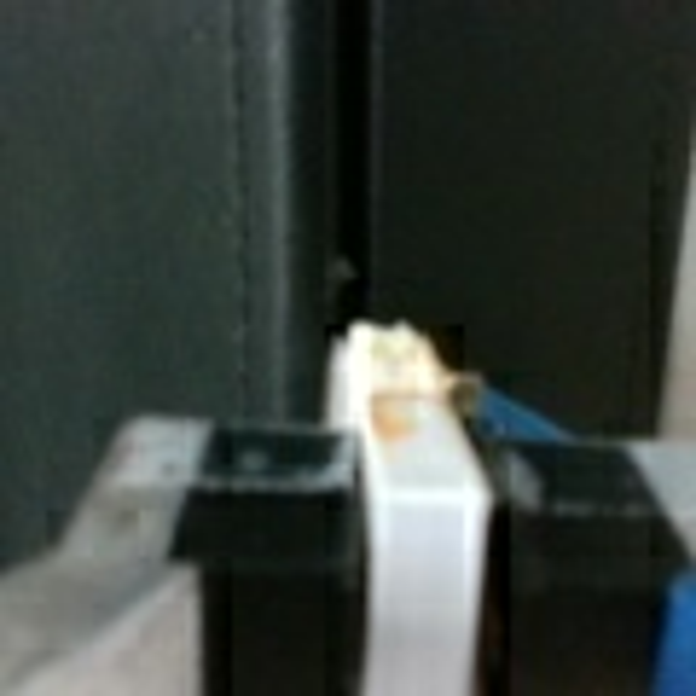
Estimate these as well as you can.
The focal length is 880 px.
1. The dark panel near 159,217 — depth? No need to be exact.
The scene depth at the dark panel near 159,217 is 0.08 m.
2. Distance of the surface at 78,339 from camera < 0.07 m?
nope
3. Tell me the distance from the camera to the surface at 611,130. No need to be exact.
The range from the camera to the surface at 611,130 is 0.08 m.
